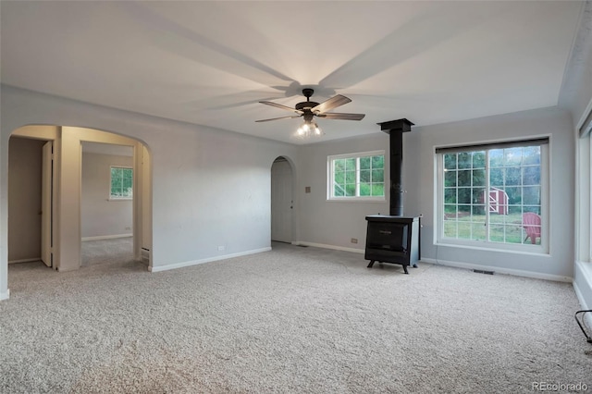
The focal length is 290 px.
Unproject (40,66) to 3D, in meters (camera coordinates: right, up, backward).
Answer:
(-2.43, 1.25, -2.78)

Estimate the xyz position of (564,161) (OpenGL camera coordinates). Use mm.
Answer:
(3659, 485, -3982)

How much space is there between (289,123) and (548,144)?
3802mm

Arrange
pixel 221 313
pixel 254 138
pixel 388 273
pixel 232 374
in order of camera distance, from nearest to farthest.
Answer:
pixel 232 374, pixel 221 313, pixel 388 273, pixel 254 138

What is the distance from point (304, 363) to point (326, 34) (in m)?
2.42

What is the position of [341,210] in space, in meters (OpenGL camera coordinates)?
(0.99, -0.29, -6.34)

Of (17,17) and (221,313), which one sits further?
(221,313)

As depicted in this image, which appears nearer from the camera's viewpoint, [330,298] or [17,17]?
[17,17]

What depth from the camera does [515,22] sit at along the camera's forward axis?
2.11 m

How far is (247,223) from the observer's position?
19.4ft

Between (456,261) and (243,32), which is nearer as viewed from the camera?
(243,32)

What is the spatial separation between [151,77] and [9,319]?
2685 millimetres

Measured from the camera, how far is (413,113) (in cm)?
439

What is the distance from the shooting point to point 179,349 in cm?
223

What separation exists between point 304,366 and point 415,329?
1.13 metres

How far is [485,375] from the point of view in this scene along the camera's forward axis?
1913 millimetres

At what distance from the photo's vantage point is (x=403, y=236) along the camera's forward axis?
14.8 feet

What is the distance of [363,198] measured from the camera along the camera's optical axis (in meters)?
6.09

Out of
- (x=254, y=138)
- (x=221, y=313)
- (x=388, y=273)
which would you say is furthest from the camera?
(x=254, y=138)

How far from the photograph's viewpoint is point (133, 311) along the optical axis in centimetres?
296

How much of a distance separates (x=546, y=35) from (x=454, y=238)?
350 centimetres

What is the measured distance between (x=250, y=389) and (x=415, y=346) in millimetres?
1308

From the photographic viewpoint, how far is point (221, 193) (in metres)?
5.46
